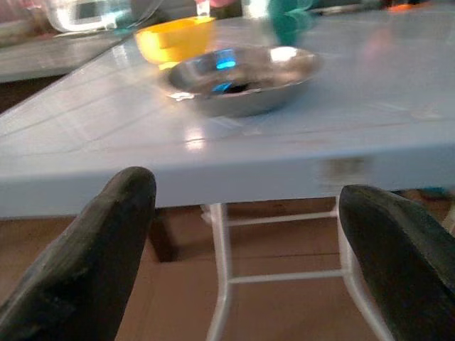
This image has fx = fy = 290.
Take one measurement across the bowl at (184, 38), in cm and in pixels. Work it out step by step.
Real size ≈ 11.2 cm
Endpoints: (140, 49), (212, 32)
Size in the image = √((212 - 140)² + (49 - 32)²) = 74 px
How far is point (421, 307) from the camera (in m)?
0.062
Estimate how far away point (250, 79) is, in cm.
33.0
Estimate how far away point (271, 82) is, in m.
0.330
